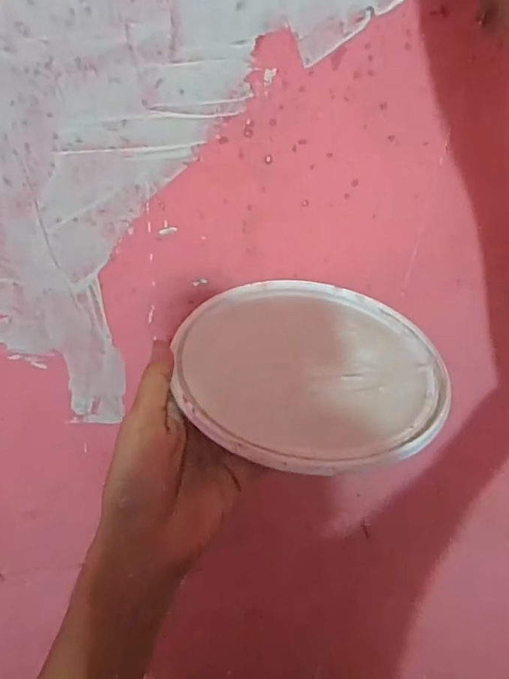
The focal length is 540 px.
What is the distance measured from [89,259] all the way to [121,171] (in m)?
0.078

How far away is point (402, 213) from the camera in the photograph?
421 mm

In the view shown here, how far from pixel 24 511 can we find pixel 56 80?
43.5 centimetres

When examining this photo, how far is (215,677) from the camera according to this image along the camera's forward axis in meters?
0.537

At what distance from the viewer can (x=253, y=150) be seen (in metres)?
0.383

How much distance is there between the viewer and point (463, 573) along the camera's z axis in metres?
0.693

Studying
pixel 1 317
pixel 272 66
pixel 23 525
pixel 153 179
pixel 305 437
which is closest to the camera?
pixel 305 437

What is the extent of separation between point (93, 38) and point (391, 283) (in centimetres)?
29.2

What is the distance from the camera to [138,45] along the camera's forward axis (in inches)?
13.26

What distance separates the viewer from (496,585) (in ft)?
2.192

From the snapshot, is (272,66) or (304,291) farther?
(304,291)

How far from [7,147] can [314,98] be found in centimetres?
21.5

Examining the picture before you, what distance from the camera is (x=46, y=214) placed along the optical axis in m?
0.401

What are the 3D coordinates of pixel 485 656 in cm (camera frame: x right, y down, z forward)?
(27.9, 37.9, 66.5)

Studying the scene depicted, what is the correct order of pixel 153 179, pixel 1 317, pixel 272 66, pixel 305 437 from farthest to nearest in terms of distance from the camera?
pixel 1 317
pixel 153 179
pixel 272 66
pixel 305 437

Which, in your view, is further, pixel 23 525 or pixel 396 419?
pixel 23 525

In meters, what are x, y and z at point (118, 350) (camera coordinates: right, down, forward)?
(-0.118, 0.008, 0.480)

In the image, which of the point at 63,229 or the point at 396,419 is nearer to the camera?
the point at 396,419

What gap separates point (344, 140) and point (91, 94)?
0.178m

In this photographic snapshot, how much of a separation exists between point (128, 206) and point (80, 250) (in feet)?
0.177

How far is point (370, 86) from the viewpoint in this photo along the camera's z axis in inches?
14.17

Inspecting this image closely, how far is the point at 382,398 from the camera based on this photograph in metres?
0.335

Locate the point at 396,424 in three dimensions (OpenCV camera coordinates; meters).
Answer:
(0.084, 0.049, 0.317)
